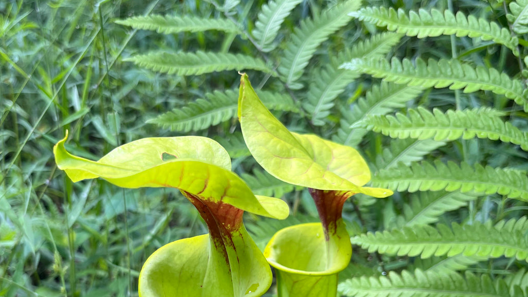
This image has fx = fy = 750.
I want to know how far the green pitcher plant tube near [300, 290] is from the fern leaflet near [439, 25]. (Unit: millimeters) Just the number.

344

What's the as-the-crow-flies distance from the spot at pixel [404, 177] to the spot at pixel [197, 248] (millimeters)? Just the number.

279

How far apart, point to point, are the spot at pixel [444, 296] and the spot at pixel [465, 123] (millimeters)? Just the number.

181

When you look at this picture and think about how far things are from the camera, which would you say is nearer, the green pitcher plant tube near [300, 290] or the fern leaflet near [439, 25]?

green pitcher plant tube

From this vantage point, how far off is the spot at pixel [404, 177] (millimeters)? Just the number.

801

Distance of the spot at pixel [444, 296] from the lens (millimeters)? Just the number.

787

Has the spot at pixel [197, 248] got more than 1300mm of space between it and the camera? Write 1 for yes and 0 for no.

0

